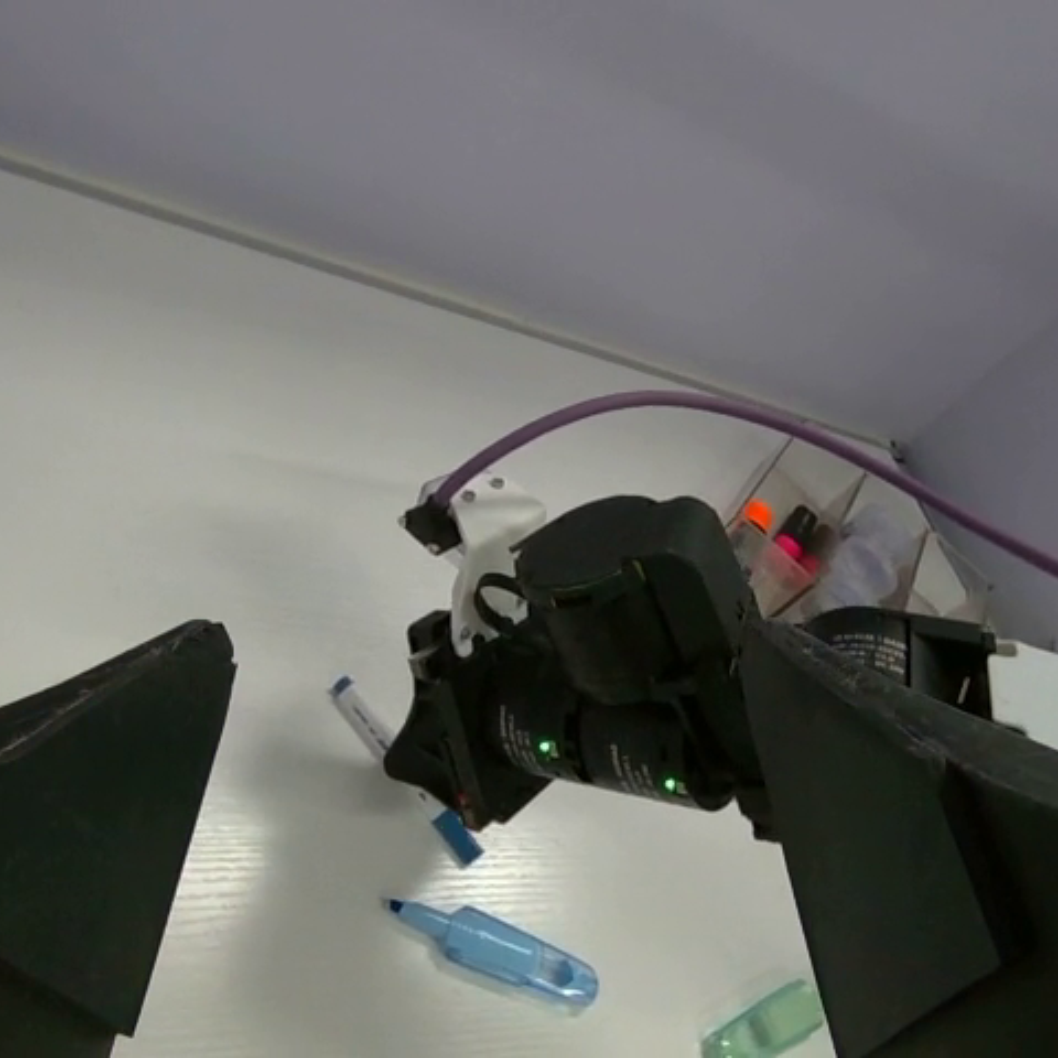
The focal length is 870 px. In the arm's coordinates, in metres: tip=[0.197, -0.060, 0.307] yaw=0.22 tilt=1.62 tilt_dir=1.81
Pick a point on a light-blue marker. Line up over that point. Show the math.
Light-blue marker: at (479, 942)
Spot straight below the gripper: (166, 1030)
Offset right in the image ≈ 0.137 m
Offset up in the image ≈ 0.051 m
Image right, in the arm's axes = (cos(yaw), sin(yaw)) = (cos(0.22), sin(0.22)) = (0.976, 0.218)
Image up, in the arm's axes = (-sin(yaw), cos(yaw)) = (-0.218, 0.976)
Move = offset right * image right + offset up * image up = 0.137 * (0.976, 0.218) + 0.051 * (-0.218, 0.976) = (0.123, 0.080) m
Goal = tip + move = (0.197, -0.060) + (0.123, 0.080) = (0.320, 0.020) m
Distance to move = sqrt(0.123^2 + 0.080^2) = 0.147 m
Lined up to begin with (within 0.02 m)? 0.147 >= 0.02, so no
